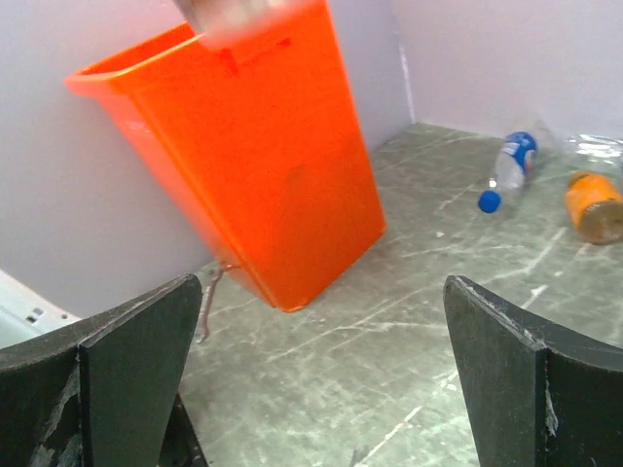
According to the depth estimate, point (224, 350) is 62 cm from the camera.
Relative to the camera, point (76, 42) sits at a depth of 63 cm.
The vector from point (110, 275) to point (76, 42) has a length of 38 cm.
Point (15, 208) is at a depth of 66 cm.
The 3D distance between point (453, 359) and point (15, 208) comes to 66 cm.
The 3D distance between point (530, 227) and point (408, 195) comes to 23 cm.
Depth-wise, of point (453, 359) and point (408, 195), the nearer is point (453, 359).
